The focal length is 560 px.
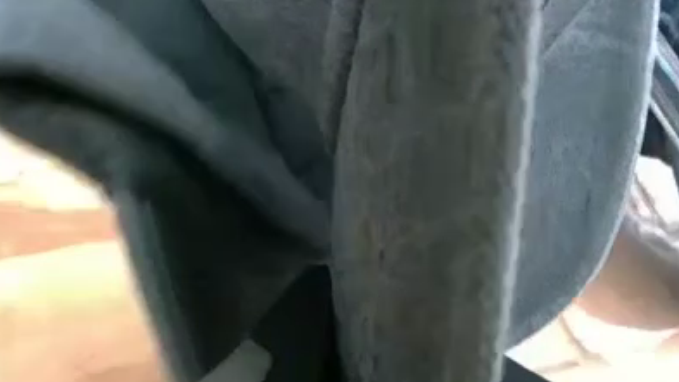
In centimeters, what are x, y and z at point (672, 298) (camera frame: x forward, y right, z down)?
(32.7, 18.7, 6.1)

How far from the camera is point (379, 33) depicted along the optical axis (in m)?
0.07

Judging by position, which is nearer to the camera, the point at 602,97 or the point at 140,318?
the point at 602,97

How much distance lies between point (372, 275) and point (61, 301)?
0.504 ft

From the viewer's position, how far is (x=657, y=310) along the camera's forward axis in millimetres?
317

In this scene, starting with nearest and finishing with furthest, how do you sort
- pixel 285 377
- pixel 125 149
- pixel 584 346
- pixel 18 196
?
pixel 285 377 < pixel 125 149 < pixel 18 196 < pixel 584 346

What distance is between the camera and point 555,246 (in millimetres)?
116

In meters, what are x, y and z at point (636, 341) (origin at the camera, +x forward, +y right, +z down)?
(0.298, 0.153, 0.078)

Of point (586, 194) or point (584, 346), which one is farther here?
point (584, 346)

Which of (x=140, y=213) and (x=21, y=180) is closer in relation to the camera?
(x=140, y=213)

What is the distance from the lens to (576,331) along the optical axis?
28.2 centimetres

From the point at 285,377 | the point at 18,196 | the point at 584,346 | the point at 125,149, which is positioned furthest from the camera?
the point at 584,346

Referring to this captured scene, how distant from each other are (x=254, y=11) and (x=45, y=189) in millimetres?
136

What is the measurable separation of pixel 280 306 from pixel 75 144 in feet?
0.18

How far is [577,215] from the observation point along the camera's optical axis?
0.12m

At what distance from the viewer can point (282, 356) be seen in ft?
0.22

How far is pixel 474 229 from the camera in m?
0.07

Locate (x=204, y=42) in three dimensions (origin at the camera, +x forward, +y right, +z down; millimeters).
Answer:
(115, -28, -31)

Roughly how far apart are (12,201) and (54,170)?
1.9 cm

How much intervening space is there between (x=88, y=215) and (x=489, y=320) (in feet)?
0.58

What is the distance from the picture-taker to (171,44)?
114 mm

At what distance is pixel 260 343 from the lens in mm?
71

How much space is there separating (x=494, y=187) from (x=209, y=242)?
68mm
